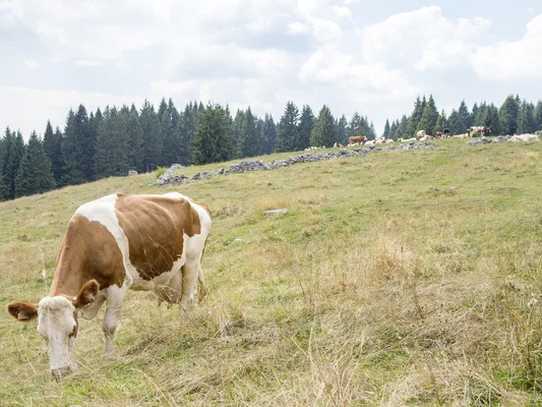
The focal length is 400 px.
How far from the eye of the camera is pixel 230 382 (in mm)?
3199

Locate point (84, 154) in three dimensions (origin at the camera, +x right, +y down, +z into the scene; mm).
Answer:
(-34058, -9025, 72020)

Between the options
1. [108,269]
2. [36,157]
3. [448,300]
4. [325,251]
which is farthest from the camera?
[36,157]

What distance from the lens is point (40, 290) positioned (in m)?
9.35

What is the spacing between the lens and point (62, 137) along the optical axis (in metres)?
73.6

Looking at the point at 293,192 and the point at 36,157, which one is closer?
the point at 293,192

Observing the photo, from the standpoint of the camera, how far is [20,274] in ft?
35.4

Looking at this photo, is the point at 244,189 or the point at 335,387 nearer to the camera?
the point at 335,387

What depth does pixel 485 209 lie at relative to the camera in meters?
10.5

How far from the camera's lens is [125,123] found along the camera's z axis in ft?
235

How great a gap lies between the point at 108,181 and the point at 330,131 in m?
47.5

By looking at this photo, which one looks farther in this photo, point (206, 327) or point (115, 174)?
point (115, 174)

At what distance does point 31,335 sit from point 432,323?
6.28 m

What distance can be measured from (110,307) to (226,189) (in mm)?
17012

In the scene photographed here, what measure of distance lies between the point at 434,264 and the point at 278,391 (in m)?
3.89

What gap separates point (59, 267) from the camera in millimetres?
4602

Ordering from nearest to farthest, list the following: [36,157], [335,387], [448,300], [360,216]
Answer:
[335,387] < [448,300] < [360,216] < [36,157]

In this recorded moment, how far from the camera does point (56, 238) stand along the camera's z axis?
15730 millimetres

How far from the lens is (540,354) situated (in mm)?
2773

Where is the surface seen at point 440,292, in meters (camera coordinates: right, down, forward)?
(1.87, 0.98, 4.38)

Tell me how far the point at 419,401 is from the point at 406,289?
2.30 m

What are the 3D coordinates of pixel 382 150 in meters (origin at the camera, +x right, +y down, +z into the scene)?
(9.13, -4.36, 32.51)

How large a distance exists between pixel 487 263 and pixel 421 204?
284 inches
